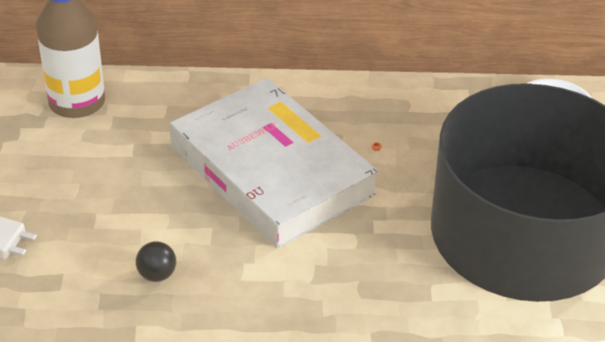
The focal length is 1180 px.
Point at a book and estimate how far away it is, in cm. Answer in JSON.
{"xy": [273, 161], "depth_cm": 124.1}
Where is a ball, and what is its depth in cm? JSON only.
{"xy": [155, 261], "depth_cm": 113.3}
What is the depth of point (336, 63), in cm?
177.4
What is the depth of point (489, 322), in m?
1.13
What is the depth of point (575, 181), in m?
1.27
